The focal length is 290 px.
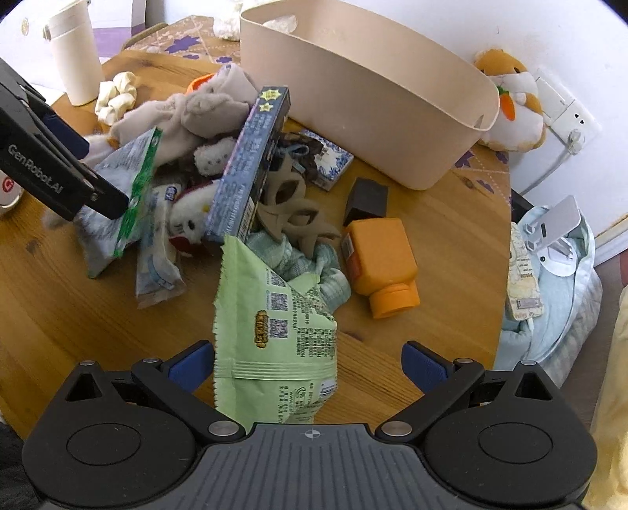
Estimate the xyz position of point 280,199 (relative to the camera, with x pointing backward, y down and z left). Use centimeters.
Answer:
(-23.5, -6.3, 2.7)

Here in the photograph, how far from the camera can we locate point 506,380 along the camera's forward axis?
0.07m

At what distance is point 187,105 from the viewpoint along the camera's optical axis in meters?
0.20

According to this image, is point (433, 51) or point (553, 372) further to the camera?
point (553, 372)

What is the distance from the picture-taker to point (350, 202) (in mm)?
263

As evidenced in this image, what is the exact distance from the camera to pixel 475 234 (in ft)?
1.04

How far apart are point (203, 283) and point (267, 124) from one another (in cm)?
14.0

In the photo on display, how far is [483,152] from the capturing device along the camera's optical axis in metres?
0.39

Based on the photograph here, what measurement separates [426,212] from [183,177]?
259 mm

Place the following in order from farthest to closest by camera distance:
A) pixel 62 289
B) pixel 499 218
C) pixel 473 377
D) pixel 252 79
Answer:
pixel 499 218 > pixel 252 79 > pixel 62 289 > pixel 473 377

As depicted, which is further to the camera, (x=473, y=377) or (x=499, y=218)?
(x=499, y=218)

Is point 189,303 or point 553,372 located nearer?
point 189,303

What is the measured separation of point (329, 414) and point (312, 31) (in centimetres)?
50.6

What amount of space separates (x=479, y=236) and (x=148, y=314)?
36.4 cm

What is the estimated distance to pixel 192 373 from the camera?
0.10 meters

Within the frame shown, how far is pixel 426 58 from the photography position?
0.31 m

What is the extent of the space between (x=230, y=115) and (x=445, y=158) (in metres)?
0.20

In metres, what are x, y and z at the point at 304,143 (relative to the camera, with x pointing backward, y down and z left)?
(-0.240, -0.116, 0.008)

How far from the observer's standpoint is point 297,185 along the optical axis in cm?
23.1

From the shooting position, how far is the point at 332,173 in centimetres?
27.3

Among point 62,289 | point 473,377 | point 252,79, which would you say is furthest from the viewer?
point 252,79

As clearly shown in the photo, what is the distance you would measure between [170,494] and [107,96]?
414mm

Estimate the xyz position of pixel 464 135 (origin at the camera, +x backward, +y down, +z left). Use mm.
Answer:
(-209, -122, -131)
